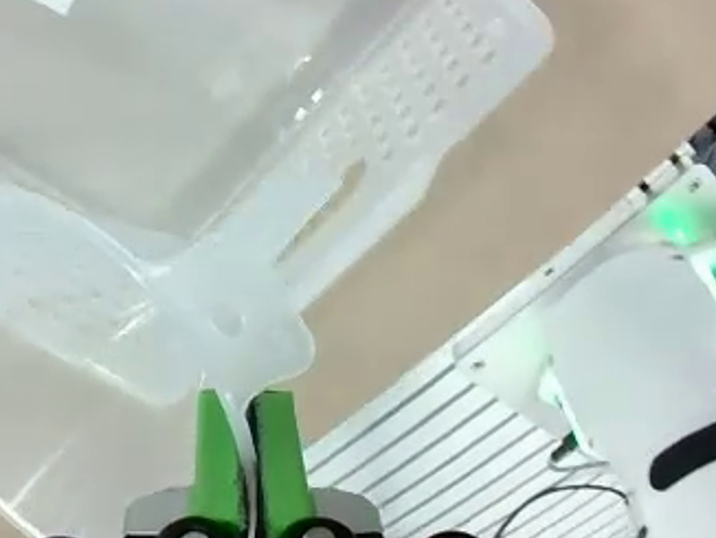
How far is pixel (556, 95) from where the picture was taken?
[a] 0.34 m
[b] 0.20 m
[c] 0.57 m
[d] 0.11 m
a
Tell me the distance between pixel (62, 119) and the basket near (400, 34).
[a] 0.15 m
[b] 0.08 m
a
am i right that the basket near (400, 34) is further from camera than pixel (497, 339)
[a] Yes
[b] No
b
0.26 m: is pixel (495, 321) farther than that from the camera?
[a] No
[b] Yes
b
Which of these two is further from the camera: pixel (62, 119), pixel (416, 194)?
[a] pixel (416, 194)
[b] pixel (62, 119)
b
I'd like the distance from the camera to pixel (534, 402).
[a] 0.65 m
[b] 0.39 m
a
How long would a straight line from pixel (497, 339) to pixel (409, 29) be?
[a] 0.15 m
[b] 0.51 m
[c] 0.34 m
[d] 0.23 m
c
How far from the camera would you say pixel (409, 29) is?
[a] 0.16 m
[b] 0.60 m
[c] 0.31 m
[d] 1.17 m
c
